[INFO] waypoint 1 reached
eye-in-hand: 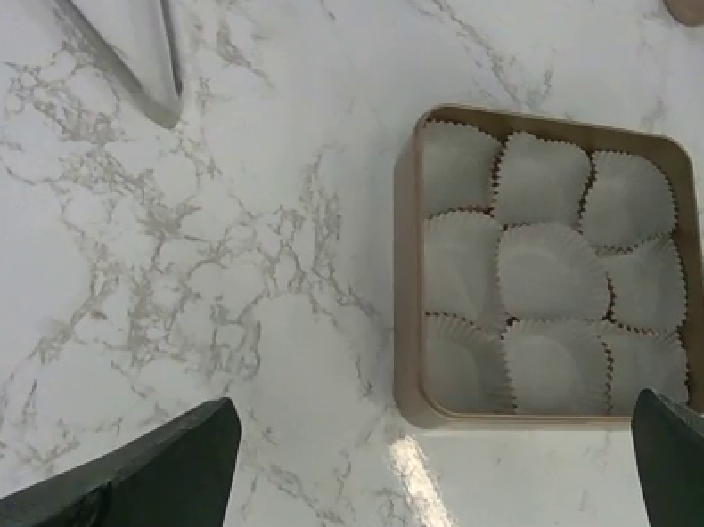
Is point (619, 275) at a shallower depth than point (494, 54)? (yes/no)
yes

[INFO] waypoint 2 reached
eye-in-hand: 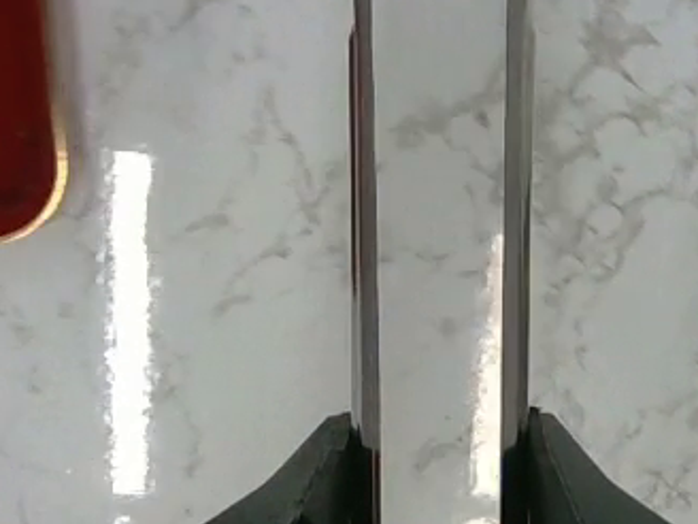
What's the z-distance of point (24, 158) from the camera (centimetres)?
33.1 centimetres

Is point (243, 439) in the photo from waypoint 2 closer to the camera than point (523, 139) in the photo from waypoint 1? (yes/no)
yes

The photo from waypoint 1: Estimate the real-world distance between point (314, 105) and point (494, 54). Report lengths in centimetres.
13.8 centimetres

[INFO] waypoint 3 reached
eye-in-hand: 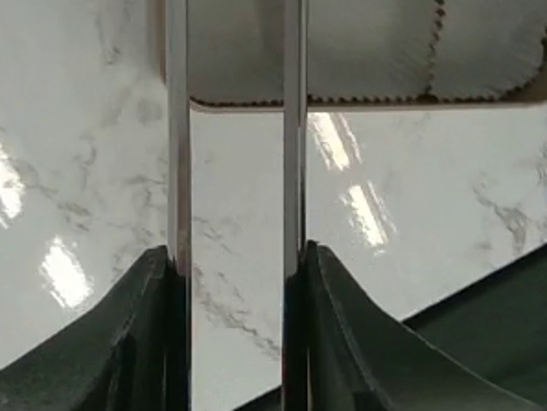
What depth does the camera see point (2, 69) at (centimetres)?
31.5 centimetres

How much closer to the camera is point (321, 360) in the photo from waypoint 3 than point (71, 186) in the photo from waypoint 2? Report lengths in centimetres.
23.0 centimetres

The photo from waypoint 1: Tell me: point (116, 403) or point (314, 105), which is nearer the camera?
point (116, 403)

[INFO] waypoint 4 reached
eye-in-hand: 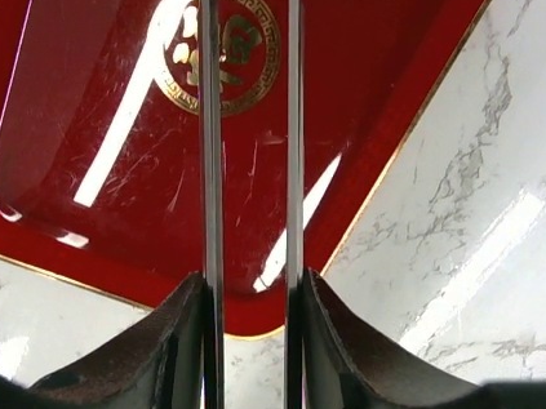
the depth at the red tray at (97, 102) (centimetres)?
21.5 centimetres

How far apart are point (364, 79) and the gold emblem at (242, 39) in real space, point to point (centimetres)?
5.5 centimetres

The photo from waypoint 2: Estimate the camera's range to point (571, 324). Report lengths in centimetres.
36.4 centimetres

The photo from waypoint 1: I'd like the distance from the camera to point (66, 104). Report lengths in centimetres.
43.2 centimetres

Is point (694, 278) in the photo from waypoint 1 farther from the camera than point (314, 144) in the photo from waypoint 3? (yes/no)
yes

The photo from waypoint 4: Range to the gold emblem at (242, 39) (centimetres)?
20.9 centimetres

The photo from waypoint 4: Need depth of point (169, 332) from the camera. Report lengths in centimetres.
9.5 centimetres

